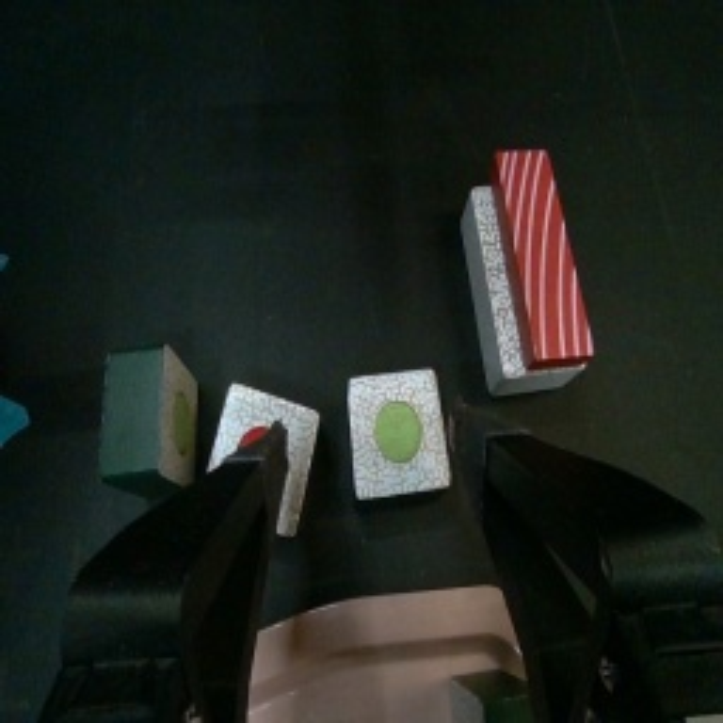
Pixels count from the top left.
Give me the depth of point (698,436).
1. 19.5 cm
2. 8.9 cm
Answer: 1
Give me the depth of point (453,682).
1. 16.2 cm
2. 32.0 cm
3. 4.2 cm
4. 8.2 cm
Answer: 1
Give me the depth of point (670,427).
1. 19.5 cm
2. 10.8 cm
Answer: 1
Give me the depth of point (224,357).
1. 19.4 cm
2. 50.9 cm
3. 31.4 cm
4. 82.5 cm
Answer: 1
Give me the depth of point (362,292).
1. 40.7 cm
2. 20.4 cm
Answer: 2
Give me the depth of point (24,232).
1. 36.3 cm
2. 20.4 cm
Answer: 2
